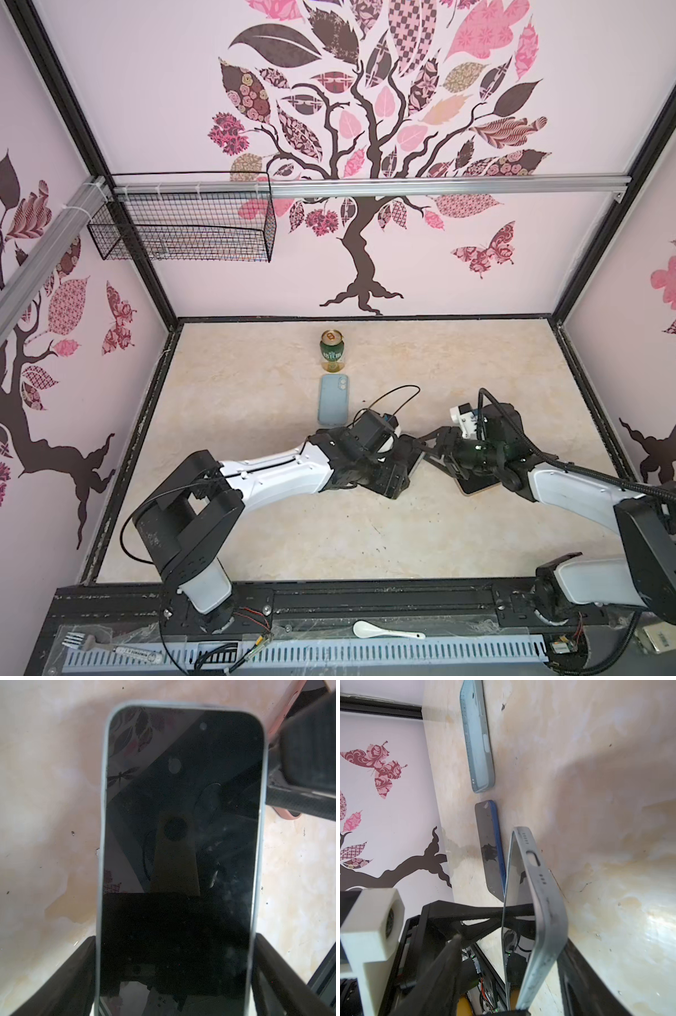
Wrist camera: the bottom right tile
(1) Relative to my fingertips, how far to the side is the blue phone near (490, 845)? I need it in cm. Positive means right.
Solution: -2.5
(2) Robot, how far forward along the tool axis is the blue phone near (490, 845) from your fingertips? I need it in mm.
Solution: 196
